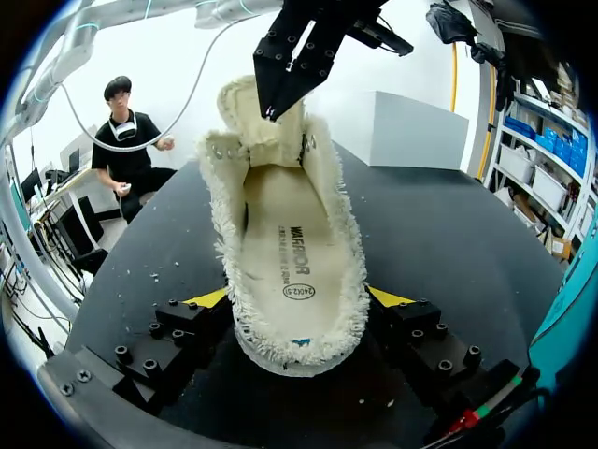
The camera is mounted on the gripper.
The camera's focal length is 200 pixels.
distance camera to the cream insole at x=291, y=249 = 13.4 cm
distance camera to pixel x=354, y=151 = 38.4 cm
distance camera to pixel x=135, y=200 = 89.3 cm
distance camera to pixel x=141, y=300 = 11.3 cm
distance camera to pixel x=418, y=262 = 14.9 cm
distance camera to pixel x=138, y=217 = 21.2 cm
